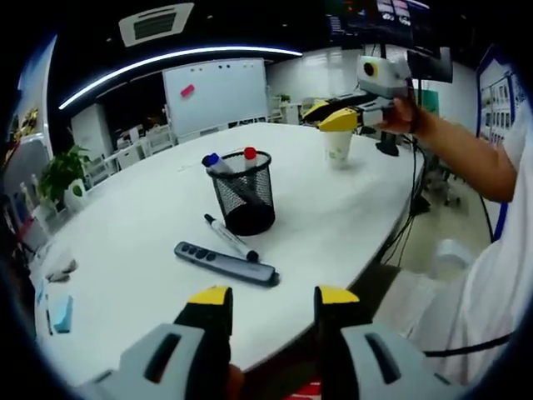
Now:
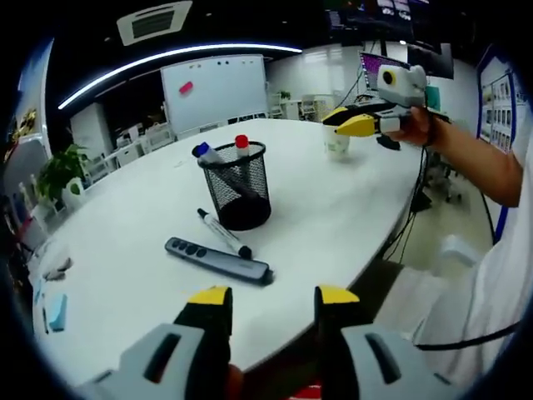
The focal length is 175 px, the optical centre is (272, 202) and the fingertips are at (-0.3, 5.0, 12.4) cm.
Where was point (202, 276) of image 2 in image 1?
[213, 280]
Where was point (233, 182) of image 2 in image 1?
[241, 190]
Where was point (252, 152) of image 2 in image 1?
[259, 163]
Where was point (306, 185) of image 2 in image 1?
[307, 192]
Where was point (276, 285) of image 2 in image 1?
[281, 287]
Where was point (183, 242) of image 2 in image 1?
[192, 247]
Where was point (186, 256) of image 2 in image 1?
[196, 260]
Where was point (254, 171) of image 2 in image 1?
[260, 180]
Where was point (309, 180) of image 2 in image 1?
[310, 187]
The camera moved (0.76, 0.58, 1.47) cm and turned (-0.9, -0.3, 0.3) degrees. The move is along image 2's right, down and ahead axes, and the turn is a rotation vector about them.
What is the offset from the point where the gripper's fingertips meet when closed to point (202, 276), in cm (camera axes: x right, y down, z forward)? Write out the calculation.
Same point in image 1: (213, 280)
Lens distortion: large, but it mostly cancels out here
Corrected for the turn = (213, 280) rotated by (0.9, 0.3, -0.3) degrees = (215, 277)
Disparity in x = 215 − 202 = 13 px
Pixels from centre = 215 − 272 = -57 px
Depth = (focal length × move right − pixels from centre × move ahead) / disparity = (175 × 0.76 − (-57) × 1.47) / 13 = (133 − (-83.79)) / 13 = 216.79 / 13 = 16.7 cm
Right of the camera ≈ -7.6 cm
Down from the camera ≈ 8.0 cm
From the fingertips = (right, down, depth) − fingertips = (-7.6, 8.0, 16.7) − (-0.3, 5.0, 12.4) = (-7.3, 3.0, 4.3) cm
Between the fingers? no
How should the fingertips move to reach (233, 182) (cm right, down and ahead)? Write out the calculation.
Same point in image 1: (241, 190)
Lens distortion: small
Corrected for the turn = (241, 190) rotated by (0.9, 0.3, -0.3) degrees = (242, 187)
Disparity in x = 242 − 233 = 9 px, too small to triangulate
Estimated depth ≈ 19.4 cm
Right of the camera = (x − centre x) × depth / focal length = (233 − 272) × 19.4 / 175 = -4.3 cm
Down from the camera = (y − centre y) × depth / focal length = (182 − 202) × 19.4 / 175 = -2.2 cm
From the fingertips = (right, down, depth) − fingertips = (-4.3, -2.2, 19.4) − (-0.3, 5.0, 12.4) = (-4.0, -7.2, 7.0) cm
Between the fingers? no
